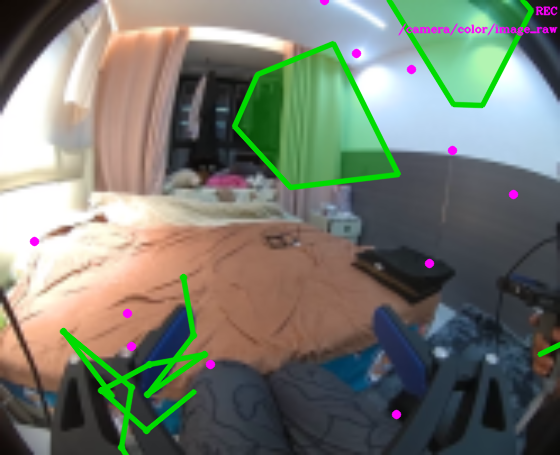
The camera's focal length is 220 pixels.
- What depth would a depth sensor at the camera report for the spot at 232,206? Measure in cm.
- 148 centimeters.
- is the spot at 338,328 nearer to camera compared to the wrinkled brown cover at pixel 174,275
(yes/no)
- Yes.
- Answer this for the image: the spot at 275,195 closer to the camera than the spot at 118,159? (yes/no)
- No.
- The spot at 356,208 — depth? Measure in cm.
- 208 centimeters.
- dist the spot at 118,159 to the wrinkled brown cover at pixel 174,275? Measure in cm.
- 146 centimeters.
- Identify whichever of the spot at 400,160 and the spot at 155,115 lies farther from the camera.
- The spot at 400,160.
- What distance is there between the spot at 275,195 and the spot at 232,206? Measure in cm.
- 69 centimeters.
